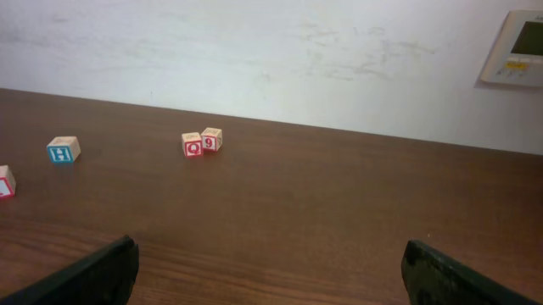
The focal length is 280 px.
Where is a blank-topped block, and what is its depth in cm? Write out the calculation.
Position in the image: (63, 147)
Edges: (63, 136), (63, 162)
Size in the image = 162 - 136 = 26 px
Real size ≈ 3.9 cm
Distance from the camera = focal length × real size / size in the image = 280 × 3.9 / 26 = 42.0 cm
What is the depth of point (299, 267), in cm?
29.2
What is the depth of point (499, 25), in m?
0.463
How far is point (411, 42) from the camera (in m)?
0.497
